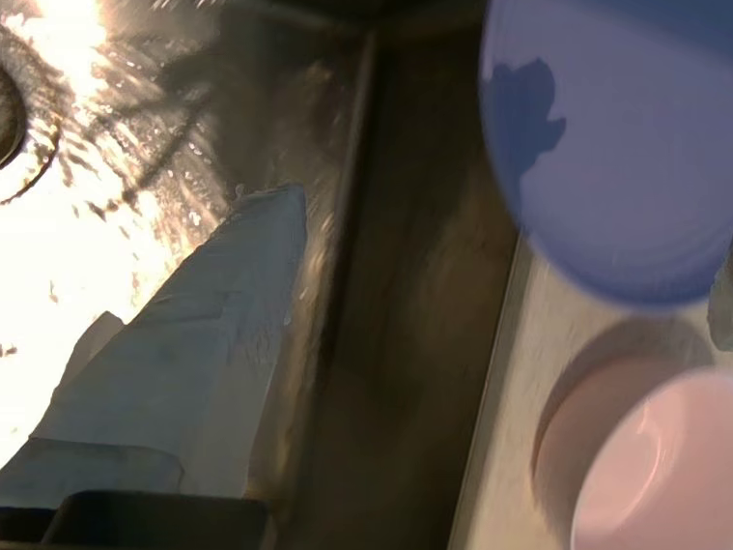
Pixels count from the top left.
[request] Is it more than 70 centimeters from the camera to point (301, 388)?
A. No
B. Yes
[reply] A
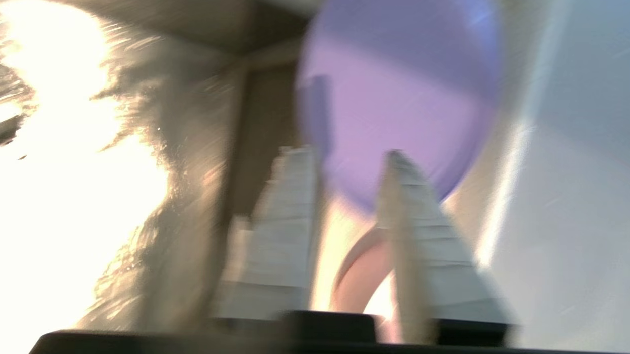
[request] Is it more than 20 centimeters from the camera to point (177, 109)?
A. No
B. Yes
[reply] B
